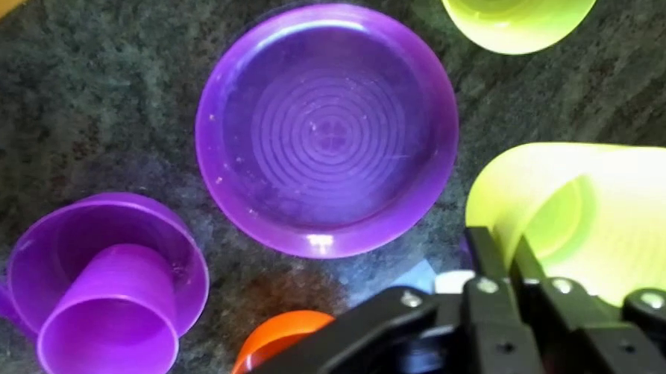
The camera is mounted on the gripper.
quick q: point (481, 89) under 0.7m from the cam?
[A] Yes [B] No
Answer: A
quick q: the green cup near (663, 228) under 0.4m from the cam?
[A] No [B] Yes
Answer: B
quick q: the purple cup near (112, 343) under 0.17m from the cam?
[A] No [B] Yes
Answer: A
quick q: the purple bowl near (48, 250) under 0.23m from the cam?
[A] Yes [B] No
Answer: B
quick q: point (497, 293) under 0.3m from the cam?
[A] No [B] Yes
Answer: B
